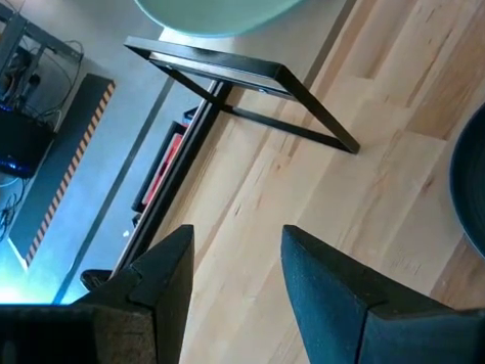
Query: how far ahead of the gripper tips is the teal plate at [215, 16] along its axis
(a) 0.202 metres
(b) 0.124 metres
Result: a
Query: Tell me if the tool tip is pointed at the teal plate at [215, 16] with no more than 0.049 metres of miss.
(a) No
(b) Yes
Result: a
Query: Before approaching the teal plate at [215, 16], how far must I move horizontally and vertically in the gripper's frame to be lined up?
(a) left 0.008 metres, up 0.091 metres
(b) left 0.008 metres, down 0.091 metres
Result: a
